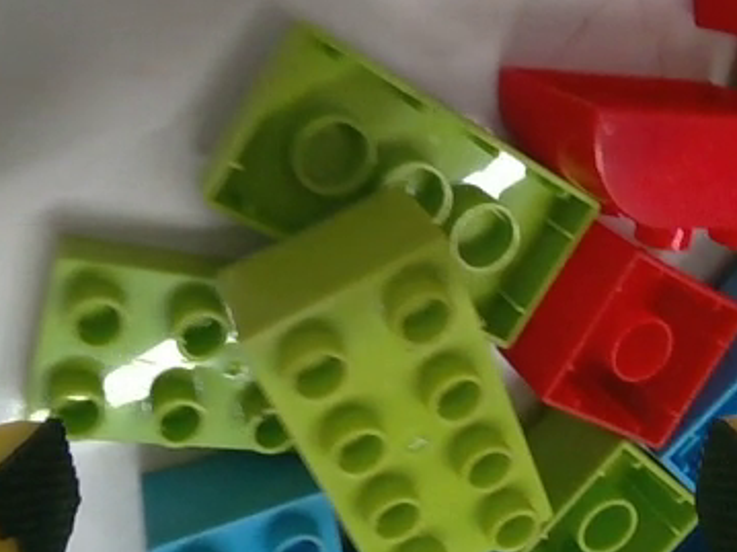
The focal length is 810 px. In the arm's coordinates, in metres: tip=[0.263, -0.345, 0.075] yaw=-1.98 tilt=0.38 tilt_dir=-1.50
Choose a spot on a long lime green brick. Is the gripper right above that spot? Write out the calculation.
Long lime green brick: pixel (389, 417)
Going straight down, the gripper lands at: (337, 380)
Gap right in the image ≈ 0.008 m
Gap up in the image ≈ -0.009 m
Image right, in the arm's axes = (cos(yaw), sin(yaw)) = (cos(-1.98), sin(-1.98)) = (-0.398, -0.917)
Image up, in the arm's axes = (-sin(yaw), cos(yaw)) = (0.917, -0.398)
Move = gap right × image right + gap up × image up = 0.008 × (-0.398, -0.917) + (-0.009) × (0.917, -0.398) = (-0.011, -0.004) m
New position = tip + move = (0.263, -0.345) + (-0.011, -0.004) = (0.252, -0.349) m
Length of the move = √((-0.011)² + (-0.004)²) = 0.012 m
Lined up (within 0.02 m)? 0.012 < 0.02, so yes
